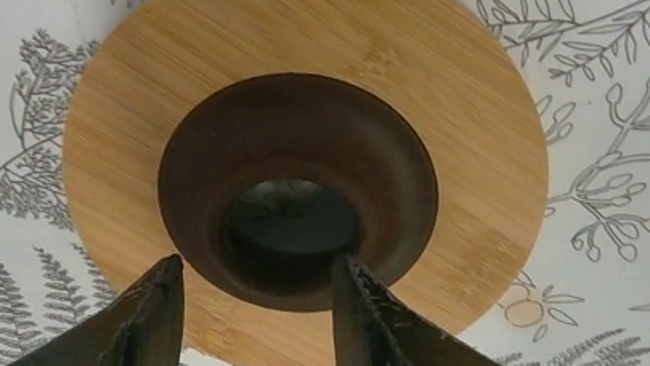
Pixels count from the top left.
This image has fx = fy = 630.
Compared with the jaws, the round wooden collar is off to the right.
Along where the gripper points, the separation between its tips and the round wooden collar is 0.03 m.
